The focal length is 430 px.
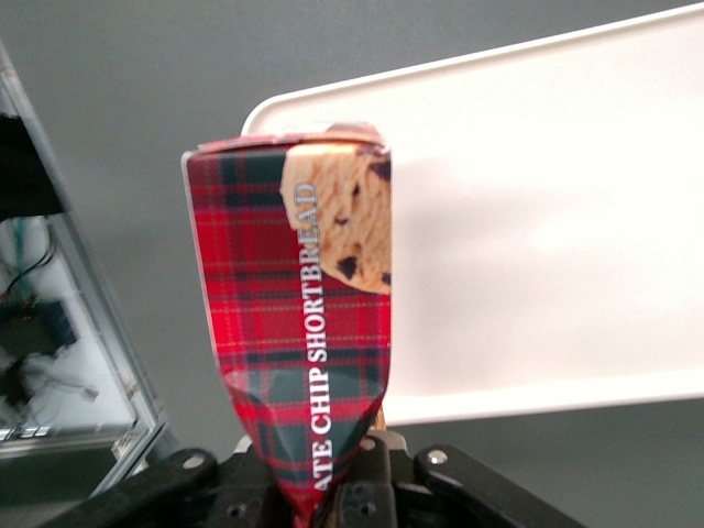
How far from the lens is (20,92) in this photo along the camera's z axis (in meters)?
0.323

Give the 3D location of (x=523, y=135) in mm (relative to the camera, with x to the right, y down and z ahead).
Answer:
(114, -91, 287)

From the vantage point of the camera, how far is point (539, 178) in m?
0.296

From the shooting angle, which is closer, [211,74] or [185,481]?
[185,481]

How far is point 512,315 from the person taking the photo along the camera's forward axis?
0.333 m

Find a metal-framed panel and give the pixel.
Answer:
[99, 330]

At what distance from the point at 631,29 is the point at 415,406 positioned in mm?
307

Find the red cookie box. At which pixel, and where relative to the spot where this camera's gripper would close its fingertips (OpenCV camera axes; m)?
[303, 330], offset (0.002, -0.041, -0.081)

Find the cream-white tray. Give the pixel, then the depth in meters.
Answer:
(549, 220), 0.305 meters

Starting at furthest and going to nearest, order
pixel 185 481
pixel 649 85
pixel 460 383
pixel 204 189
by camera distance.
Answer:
pixel 460 383 → pixel 649 85 → pixel 185 481 → pixel 204 189

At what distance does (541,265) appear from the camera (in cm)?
31.7

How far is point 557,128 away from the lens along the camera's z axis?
11.14 inches

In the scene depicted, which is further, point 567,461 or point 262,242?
point 567,461

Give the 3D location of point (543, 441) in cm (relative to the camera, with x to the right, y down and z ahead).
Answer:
(16.3, 14.8, 36.6)

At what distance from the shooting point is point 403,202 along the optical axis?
313mm

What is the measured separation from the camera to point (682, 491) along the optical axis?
14.40 inches

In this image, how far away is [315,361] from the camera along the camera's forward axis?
8.4cm

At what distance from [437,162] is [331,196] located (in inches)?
9.51

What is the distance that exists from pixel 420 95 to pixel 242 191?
0.799 ft

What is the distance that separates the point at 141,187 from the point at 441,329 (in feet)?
0.867
